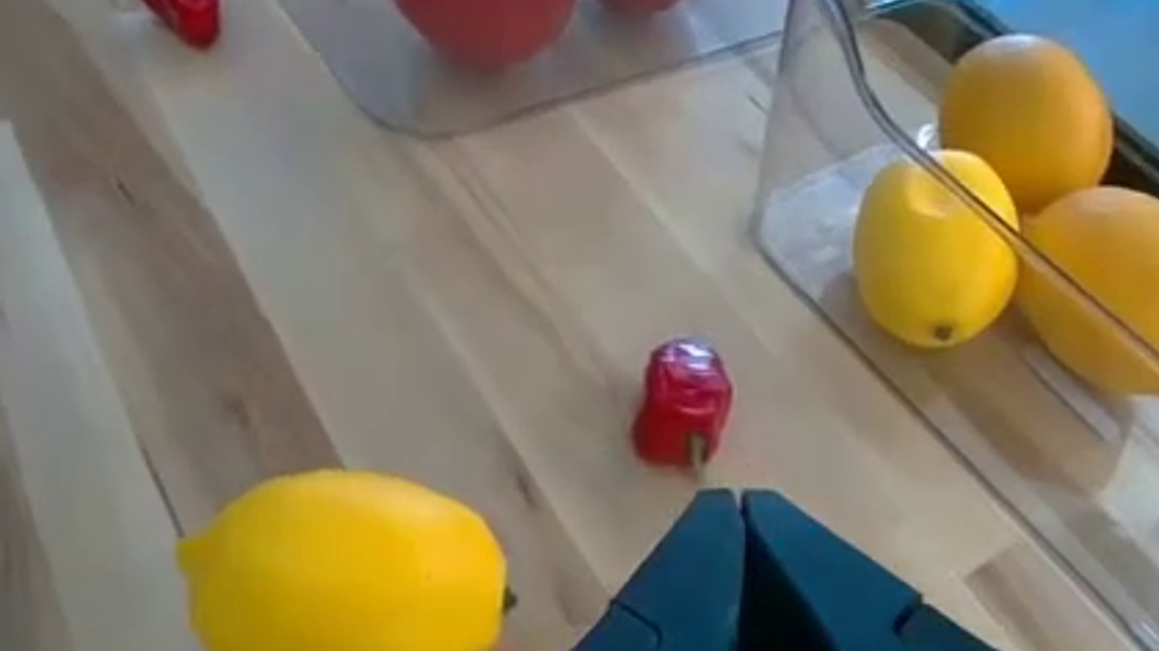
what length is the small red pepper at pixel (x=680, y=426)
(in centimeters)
Somewhere around 3.7 cm.
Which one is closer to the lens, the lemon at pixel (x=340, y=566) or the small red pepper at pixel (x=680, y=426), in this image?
I'd say the lemon.
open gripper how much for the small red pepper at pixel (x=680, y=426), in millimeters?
24 mm or so.
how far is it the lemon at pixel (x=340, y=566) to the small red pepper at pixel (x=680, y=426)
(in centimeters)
10.1 cm or so.
